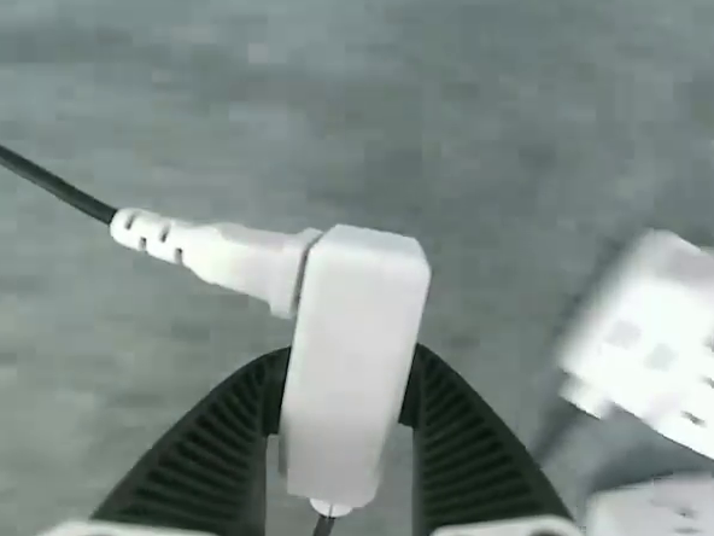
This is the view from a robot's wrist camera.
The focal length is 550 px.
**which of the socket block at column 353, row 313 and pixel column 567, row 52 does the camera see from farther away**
pixel column 567, row 52

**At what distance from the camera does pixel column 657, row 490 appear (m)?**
0.184 m

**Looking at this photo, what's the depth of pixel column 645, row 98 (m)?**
0.165 m

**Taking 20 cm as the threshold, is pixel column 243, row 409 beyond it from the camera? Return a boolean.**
false

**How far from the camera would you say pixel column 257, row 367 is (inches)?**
4.5 in

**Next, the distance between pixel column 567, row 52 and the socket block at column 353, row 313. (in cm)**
11.0 cm

